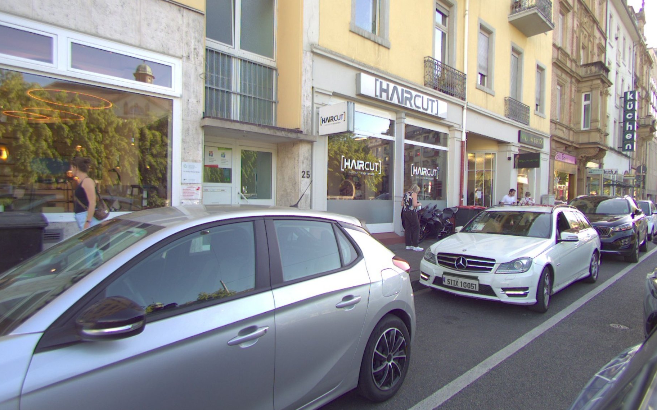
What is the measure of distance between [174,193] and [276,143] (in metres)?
2.97

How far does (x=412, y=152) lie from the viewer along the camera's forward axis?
15.2 m

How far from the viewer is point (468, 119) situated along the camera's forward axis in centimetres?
1259

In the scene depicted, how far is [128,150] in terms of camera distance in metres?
8.97

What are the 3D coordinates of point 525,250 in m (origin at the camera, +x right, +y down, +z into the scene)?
(2.68, 0.60, 4.97)

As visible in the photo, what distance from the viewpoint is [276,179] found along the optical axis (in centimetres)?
828

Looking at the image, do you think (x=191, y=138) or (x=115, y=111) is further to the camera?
(x=115, y=111)

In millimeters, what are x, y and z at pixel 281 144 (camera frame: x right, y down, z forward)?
(-1081, -1329, 8157)

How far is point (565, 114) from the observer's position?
20.0 m

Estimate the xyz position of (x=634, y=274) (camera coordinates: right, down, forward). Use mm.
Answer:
(6175, 1355, 7431)

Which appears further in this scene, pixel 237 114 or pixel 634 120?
pixel 634 120

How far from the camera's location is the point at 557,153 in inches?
736

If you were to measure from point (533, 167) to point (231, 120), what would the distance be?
16726 mm

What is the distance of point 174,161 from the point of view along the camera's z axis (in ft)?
19.4

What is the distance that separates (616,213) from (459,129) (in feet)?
15.9

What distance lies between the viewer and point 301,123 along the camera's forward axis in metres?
7.65

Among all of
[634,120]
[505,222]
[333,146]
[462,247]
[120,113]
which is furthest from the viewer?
[634,120]

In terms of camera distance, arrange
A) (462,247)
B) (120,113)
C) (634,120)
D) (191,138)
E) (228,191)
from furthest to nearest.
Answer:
(634,120) > (120,113) > (228,191) > (191,138) > (462,247)

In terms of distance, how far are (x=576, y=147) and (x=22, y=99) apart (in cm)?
2618

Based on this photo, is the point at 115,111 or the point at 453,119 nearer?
the point at 115,111

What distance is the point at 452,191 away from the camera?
12.2 metres

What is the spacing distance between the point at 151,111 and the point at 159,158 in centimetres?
122

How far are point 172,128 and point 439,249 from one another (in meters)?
4.68
